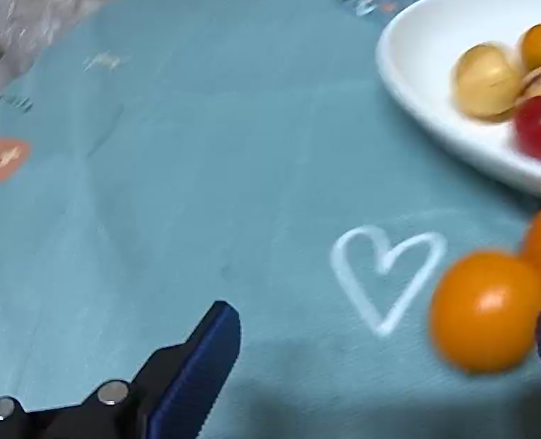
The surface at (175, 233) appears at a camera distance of 0.204 metres.
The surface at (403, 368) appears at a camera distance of 0.134 metres.
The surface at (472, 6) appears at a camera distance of 0.263 metres.
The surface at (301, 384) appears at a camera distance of 0.141 metres.
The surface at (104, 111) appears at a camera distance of 0.305 metres.
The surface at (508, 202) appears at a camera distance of 0.167 metres.
